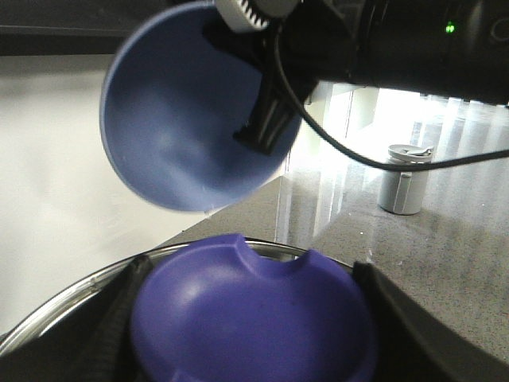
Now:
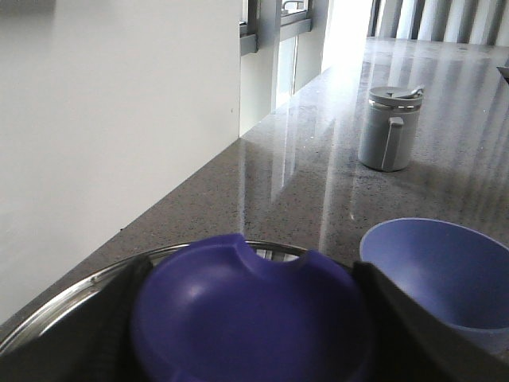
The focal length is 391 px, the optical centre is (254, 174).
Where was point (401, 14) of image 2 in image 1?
hidden
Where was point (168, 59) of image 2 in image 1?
hidden
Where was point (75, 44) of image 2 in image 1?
hidden
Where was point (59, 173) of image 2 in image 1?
hidden
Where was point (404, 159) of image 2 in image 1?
[414, 205]
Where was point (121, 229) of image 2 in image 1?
[182, 231]
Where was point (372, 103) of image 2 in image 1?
[390, 157]
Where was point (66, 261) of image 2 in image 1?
[145, 244]
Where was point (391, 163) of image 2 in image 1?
[401, 207]
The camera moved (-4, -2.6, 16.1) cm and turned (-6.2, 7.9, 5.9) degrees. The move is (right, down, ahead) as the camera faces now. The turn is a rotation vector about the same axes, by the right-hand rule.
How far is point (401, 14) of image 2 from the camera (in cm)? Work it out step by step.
Match in image 1: hidden, so can't triangulate
Depth ≈ 206.4 cm
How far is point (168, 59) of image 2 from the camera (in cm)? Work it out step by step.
Match in image 1: hidden, so can't triangulate
Depth ≈ 48.9 cm
